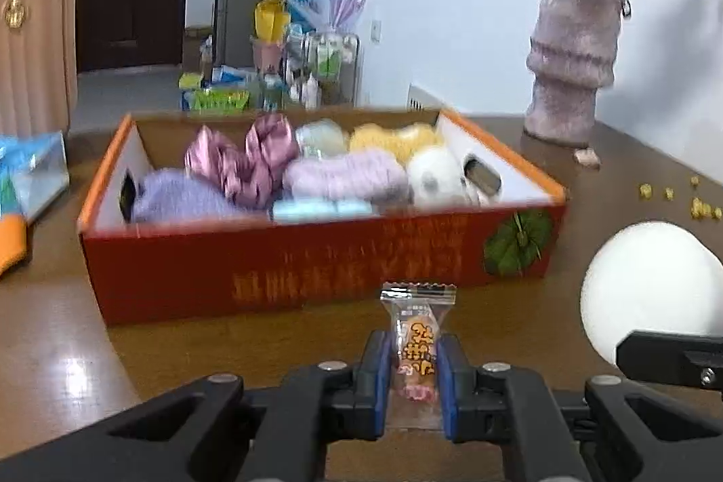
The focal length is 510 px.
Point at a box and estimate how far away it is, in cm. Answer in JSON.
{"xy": [235, 264], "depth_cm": 27.7}
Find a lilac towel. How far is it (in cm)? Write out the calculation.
Pixel: (370, 175)
Opposite edges: (284, 175), (406, 175)
Size in the image = 406 − 284 = 122 px
Physical size ≈ 10.2 cm
Depth = focal length × physical size ÷ size in the image = 510 × 10.2 ÷ 122 = 42.6 cm
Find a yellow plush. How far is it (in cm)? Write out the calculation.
Pixel: (404, 142)
Opposite edges: (349, 145), (442, 144)
Size in the image = √((442 − 349)² + (145 − 144)²) = 93 px
Physical size ≈ 8.7 cm
Depth = focal length × physical size ÷ size in the image = 510 × 8.7 ÷ 93 = 47.7 cm
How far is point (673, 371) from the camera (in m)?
0.15
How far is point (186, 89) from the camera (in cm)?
288.5
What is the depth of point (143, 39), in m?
3.86
